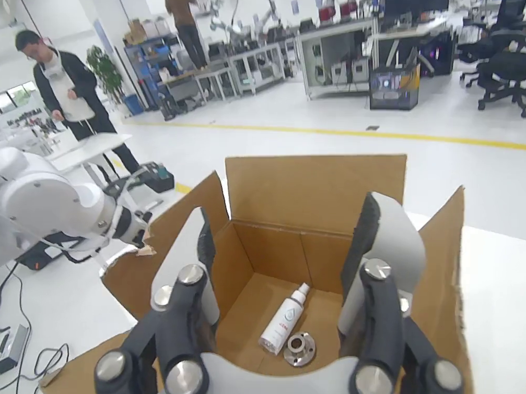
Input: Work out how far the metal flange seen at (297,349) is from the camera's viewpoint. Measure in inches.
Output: 15.9
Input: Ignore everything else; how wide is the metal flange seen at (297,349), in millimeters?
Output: 55
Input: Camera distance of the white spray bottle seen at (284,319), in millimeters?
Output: 433
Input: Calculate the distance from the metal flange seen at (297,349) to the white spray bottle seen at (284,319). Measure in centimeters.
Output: 5.3
